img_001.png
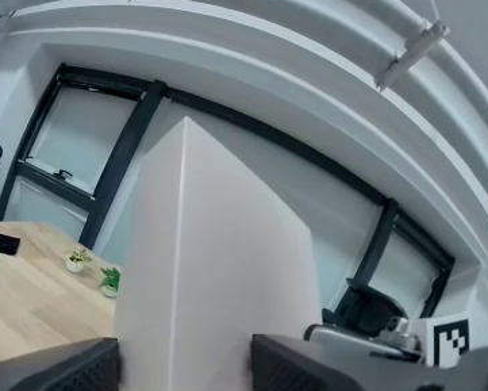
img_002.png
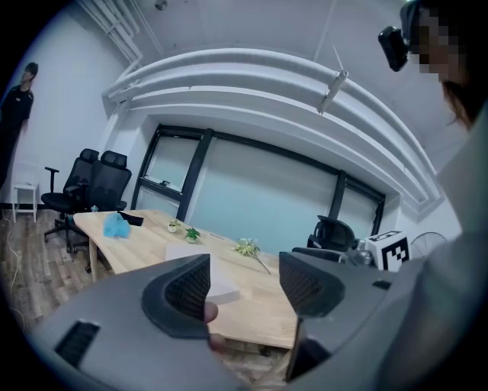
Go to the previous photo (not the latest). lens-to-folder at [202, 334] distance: 6.9 cm.
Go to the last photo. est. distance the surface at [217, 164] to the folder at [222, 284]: 122.9 cm.
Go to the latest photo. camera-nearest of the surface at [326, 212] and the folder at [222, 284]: The folder at [222, 284].
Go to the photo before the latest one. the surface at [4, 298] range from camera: 21.1 cm.
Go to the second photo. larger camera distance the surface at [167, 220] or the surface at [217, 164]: The surface at [217, 164].
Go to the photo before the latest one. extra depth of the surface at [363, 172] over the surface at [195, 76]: 19.6 cm.
